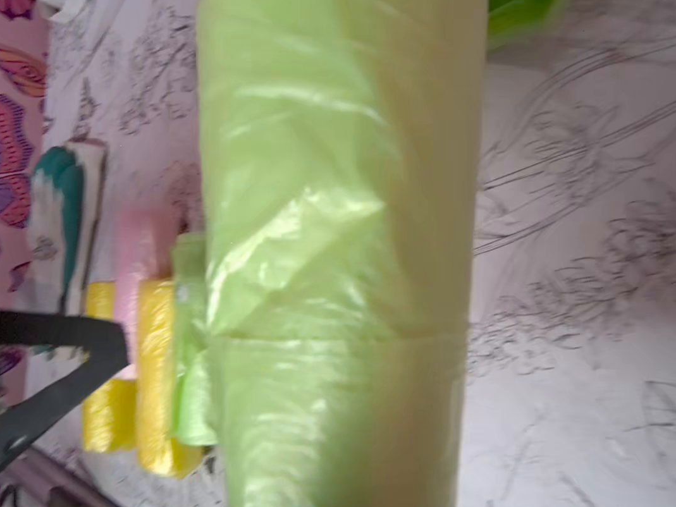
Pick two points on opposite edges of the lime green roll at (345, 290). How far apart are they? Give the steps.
Physical size ≈ 4.1 cm
Endpoints: (208, 290), (468, 290)
Size in pixels = 468 - 208 = 260 px
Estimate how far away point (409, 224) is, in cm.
6.0
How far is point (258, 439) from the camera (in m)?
0.063
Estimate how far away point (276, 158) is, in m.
0.063
